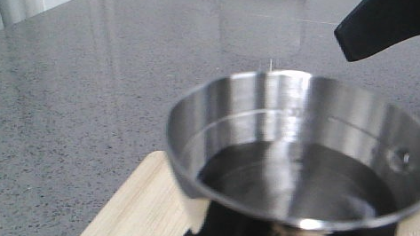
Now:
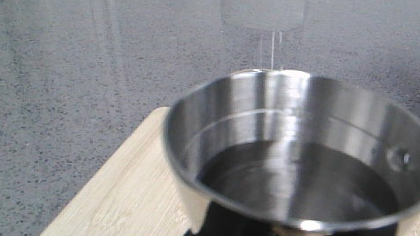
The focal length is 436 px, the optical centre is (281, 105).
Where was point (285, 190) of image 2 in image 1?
moved
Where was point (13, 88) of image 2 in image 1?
[17, 129]
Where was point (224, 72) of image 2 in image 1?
hidden
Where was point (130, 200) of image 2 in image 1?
out of view
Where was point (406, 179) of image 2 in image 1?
on the gripper
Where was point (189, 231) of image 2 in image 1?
on the gripper
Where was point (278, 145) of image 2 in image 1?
moved
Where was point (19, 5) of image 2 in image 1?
[23, 42]
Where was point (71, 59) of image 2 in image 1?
[72, 99]
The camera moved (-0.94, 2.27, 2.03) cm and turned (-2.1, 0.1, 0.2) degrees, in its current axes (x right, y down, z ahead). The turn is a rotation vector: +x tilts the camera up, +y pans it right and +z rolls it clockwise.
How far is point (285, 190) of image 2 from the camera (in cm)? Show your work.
Match in image 1: it moved, so can't triangulate
Estimated depth: about 10.0 cm
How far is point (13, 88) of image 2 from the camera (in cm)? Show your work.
Match in image 1: (17, 129)
Lens distortion: small
With the camera's turn undone = (17, 129) rotated by (2.1, -0.1, -0.2) degrees = (16, 114)
Shift in y = 114 - 88 = 26 px
Pixels from centre = 114 - 105 = 9 px
Depth = (focal length * move down - pixels from centre * move ahead) / shift = (436 * 2.27 - 9 * 2.03) / 26 = (989.72 - 18.27) / 26 = 971.45 / 26 = 37.4 cm
